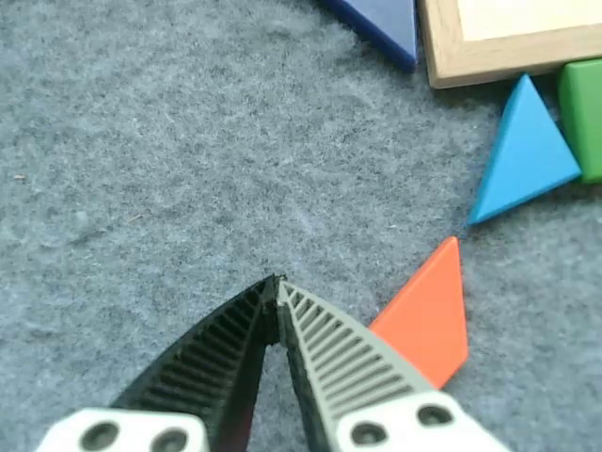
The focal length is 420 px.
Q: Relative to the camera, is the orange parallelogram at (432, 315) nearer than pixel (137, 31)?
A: yes
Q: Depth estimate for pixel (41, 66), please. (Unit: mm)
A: 142 mm
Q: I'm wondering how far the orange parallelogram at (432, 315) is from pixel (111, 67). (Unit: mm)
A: 128 mm
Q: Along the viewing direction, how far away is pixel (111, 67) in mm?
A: 140 mm
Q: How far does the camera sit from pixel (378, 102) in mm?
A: 134 mm
